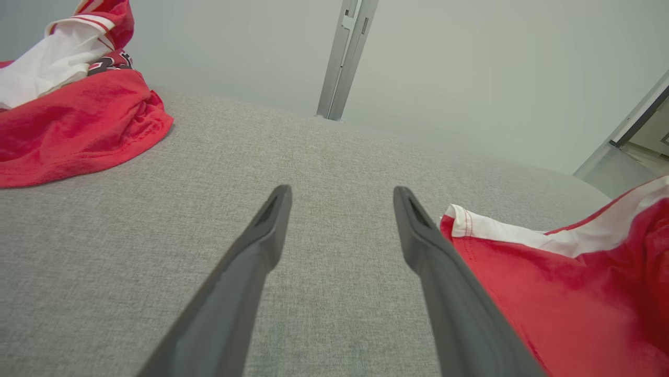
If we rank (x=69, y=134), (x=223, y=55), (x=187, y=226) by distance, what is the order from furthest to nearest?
(x=223, y=55), (x=69, y=134), (x=187, y=226)

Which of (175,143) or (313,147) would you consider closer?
(175,143)

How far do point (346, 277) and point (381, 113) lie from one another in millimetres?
629

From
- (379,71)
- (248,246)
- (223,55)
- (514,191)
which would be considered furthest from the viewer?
(379,71)

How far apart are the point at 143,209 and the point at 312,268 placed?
13.3 cm

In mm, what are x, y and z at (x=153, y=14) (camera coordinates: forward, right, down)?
(548, -403, -370)

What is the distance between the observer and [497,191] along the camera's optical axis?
0.35 meters

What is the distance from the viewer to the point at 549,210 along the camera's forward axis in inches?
13.99

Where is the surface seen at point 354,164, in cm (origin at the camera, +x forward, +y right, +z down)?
(30.6, 2.4, -1.8)

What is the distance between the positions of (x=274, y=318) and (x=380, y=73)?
655mm

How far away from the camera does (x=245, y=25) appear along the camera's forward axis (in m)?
0.58

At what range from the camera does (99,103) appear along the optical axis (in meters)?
0.22

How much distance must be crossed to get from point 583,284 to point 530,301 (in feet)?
0.26

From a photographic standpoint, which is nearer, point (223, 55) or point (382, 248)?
point (382, 248)

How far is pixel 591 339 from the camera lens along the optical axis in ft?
0.64

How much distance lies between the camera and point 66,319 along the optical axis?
126 millimetres

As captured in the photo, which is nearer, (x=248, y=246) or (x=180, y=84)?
(x=248, y=246)

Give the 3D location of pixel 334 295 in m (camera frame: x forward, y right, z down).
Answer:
(0.175, 0.000, 0.079)

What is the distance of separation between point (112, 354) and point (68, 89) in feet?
0.73

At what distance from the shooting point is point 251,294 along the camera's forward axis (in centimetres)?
6.9

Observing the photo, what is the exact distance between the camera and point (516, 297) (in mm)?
211

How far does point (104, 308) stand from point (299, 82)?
629mm

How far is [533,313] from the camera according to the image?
202mm
